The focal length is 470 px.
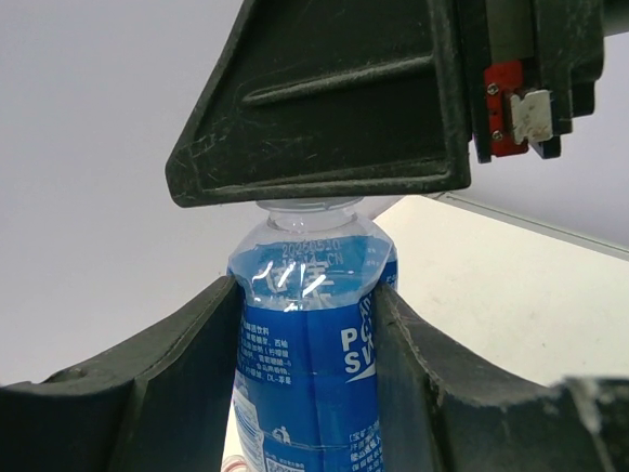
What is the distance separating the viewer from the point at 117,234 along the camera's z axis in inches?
25.19

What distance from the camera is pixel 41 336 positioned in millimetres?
619

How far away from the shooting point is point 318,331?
0.399 ft

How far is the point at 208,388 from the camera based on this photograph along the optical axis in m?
0.103

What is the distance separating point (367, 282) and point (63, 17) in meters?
0.550

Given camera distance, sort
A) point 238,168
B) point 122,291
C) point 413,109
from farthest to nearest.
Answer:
point 122,291, point 238,168, point 413,109

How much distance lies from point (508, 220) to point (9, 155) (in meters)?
0.811

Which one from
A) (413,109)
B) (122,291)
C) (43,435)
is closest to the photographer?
(43,435)

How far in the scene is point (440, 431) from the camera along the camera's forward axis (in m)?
0.059

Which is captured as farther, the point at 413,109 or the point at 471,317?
the point at 471,317

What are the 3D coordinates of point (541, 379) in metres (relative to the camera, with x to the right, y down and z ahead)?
(0.290, 0.183, 0.588)

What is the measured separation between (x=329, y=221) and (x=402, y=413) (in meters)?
0.059

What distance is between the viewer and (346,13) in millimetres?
97

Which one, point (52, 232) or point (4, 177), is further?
point (52, 232)

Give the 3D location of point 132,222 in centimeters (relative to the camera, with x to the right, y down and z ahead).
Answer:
(-25.0, -1.9, 64.8)

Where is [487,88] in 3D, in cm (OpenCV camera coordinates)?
(3.3, -2.8, 8.7)

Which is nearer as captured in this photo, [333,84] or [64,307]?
[333,84]

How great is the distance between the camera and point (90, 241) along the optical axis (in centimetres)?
62.1

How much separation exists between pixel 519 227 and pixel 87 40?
731mm

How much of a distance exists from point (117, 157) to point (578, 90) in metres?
0.608

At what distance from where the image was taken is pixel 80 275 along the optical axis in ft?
2.056

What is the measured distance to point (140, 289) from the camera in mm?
689

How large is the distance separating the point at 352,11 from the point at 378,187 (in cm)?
3.7
